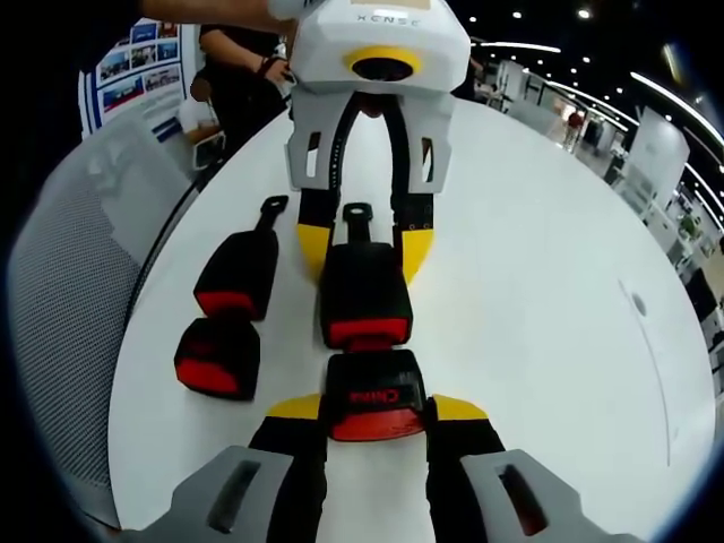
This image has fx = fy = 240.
### Is the spot at (402,96) set back farther from the camera than the spot at (164,294)? Yes or no?
No

### If you measured straight from the spot at (164,294) to the spot at (402,96) with a ruler, what would you get in cm?
24.4

### I'd like to know the distance between the spot at (541,439) and the spot at (552,370). Report lengths in cm.
5.5

### distance camera the spot at (315,88)
Report lengths in cm.
9.0

### Camera distance of the spot at (552,370) in cm?
13.5

